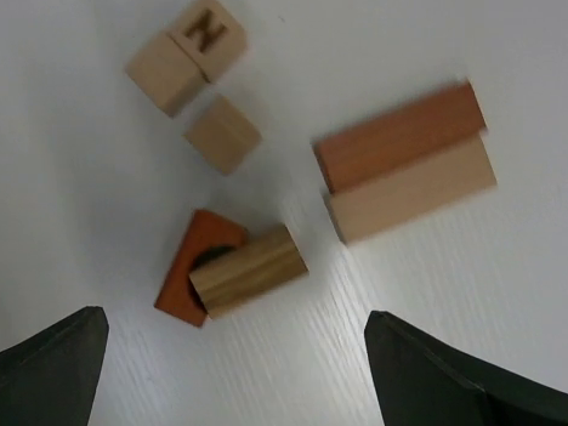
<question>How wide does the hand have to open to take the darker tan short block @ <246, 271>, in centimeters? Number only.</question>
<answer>2.9</answer>
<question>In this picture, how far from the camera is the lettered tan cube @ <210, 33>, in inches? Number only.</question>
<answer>9.6</answer>
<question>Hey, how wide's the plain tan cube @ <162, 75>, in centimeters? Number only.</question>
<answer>3.8</answer>
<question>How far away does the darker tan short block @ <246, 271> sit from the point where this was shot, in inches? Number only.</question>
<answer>10.1</answer>
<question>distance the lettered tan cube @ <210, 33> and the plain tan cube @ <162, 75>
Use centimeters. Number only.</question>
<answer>3.3</answer>
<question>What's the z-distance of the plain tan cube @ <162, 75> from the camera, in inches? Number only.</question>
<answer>9.7</answer>
